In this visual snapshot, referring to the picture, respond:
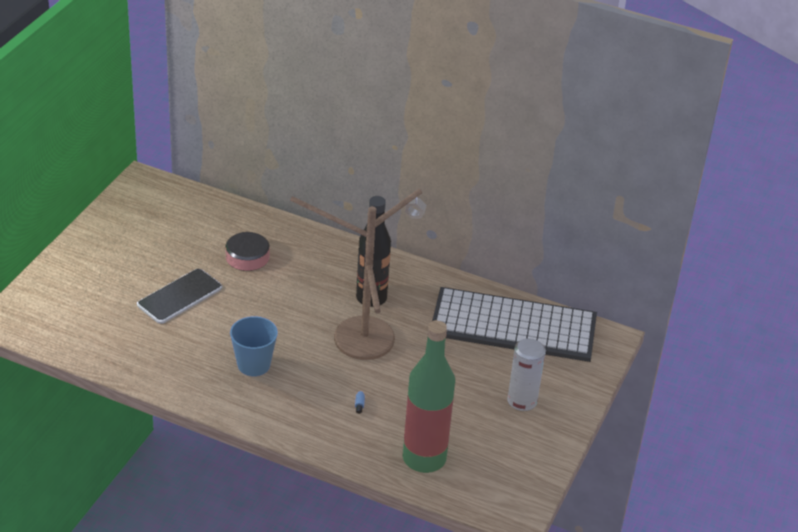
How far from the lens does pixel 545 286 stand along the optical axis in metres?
3.274

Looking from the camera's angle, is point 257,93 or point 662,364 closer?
point 257,93

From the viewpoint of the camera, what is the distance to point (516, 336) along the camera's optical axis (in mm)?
2948

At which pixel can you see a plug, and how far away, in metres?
(359,402), 2.791 metres

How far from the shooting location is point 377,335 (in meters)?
2.928

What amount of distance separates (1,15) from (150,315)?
120.5 cm

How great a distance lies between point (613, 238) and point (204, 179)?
94.3 cm

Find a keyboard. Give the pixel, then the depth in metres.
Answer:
[515,322], 2.971 metres

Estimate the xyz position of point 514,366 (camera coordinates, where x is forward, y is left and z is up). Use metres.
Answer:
(2.765, -0.201, -0.174)

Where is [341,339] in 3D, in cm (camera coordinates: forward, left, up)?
(291.4, 10.6, -13.4)

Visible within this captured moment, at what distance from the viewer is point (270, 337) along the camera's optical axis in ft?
9.358

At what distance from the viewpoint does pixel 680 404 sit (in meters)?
4.018

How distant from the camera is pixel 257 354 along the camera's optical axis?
110.26 inches

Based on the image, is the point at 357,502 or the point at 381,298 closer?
the point at 381,298

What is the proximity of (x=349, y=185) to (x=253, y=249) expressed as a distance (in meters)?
0.357

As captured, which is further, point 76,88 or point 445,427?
point 76,88

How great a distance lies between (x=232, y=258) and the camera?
10.008ft

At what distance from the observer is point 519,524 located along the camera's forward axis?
2623 millimetres

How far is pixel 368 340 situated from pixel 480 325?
0.701 feet
